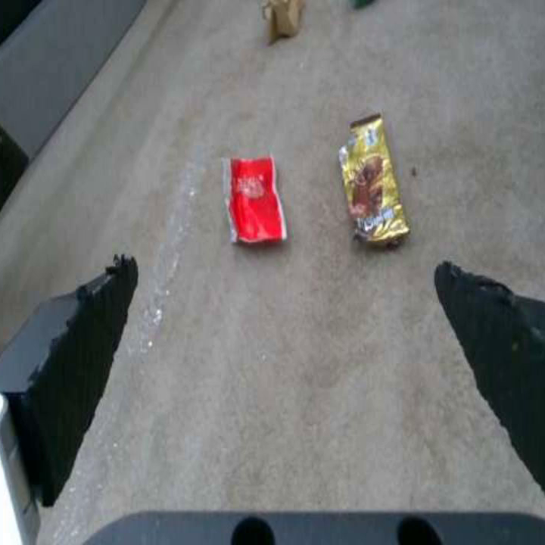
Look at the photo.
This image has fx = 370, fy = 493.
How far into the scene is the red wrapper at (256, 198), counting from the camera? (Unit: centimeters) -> 57.3 centimeters.
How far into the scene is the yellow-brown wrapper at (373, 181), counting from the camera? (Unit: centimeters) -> 55.4 centimeters.
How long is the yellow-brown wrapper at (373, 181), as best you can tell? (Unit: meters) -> 0.203 meters.
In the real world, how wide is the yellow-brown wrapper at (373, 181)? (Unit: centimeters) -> 7.6 centimeters.
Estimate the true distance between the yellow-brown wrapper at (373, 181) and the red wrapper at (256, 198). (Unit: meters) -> 0.177 meters.
